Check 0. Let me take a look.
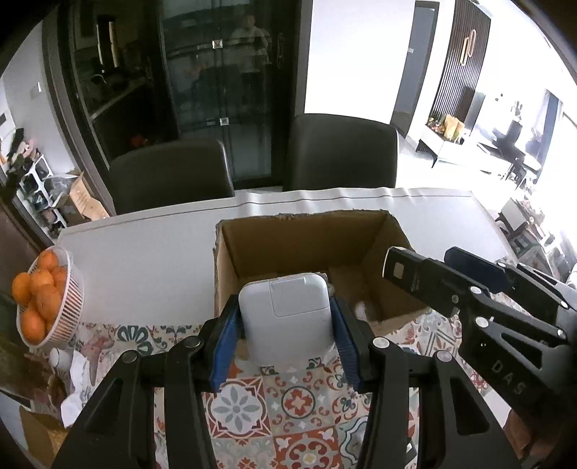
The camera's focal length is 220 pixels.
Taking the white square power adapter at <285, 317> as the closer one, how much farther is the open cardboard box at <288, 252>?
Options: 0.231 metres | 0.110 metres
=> 0.231 metres
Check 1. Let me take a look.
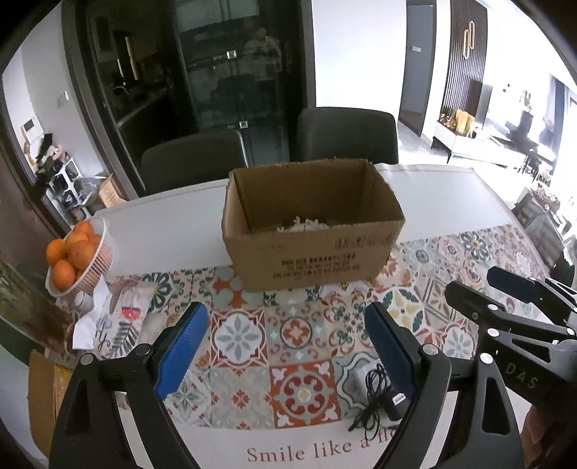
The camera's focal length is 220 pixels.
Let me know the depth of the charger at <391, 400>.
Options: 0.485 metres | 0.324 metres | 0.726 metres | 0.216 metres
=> 0.216 metres
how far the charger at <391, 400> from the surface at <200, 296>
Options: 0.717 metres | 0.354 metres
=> 0.354 metres
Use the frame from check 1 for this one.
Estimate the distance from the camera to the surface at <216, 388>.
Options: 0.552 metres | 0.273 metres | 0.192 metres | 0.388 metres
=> 0.273 metres
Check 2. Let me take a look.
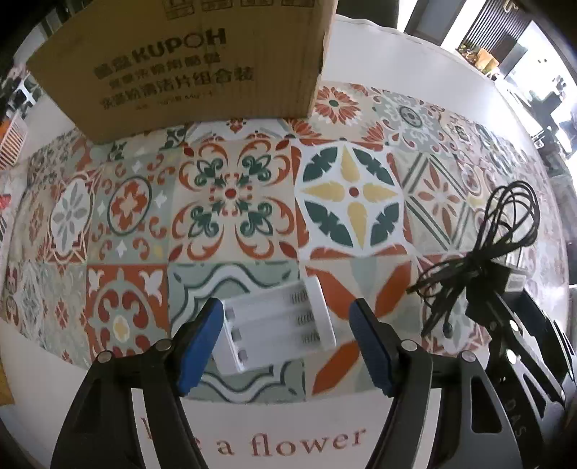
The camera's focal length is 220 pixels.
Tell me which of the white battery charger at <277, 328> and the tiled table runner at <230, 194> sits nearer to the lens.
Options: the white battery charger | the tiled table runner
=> the white battery charger
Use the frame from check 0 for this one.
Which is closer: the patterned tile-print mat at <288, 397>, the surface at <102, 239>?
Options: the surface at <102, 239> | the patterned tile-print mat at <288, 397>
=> the patterned tile-print mat at <288, 397>
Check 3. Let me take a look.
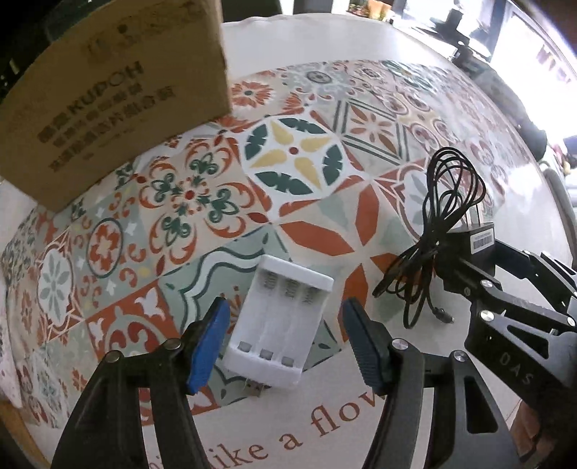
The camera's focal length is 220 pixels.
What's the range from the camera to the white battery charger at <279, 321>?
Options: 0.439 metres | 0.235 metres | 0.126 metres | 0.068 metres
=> 0.126 metres
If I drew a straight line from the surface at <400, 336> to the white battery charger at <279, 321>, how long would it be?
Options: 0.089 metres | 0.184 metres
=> 0.089 metres
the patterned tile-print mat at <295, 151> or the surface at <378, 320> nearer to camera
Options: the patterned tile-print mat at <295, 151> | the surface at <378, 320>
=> the surface at <378, 320>
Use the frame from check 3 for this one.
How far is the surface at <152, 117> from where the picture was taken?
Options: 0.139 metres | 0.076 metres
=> 0.139 metres
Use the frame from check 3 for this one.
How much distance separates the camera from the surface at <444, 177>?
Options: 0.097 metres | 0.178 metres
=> 0.178 metres
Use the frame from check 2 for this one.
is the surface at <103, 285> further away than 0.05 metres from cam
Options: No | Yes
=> Yes
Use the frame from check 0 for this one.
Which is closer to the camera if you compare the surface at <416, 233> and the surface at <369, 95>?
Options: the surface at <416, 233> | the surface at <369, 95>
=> the surface at <416, 233>
